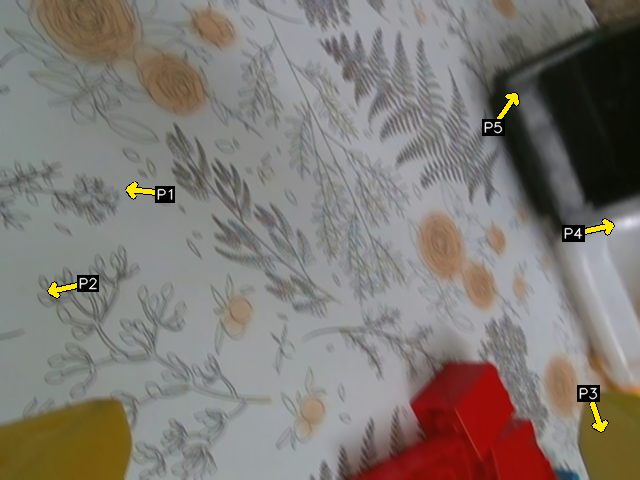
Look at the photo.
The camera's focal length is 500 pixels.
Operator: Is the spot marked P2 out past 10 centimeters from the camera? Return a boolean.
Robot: true
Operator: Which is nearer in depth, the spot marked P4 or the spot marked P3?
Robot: spot marked P3
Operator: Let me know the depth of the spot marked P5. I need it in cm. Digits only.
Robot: 32.1
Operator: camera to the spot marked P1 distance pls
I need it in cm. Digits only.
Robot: 20.3
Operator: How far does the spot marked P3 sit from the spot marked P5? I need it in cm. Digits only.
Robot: 28.2
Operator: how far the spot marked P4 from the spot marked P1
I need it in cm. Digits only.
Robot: 30.3
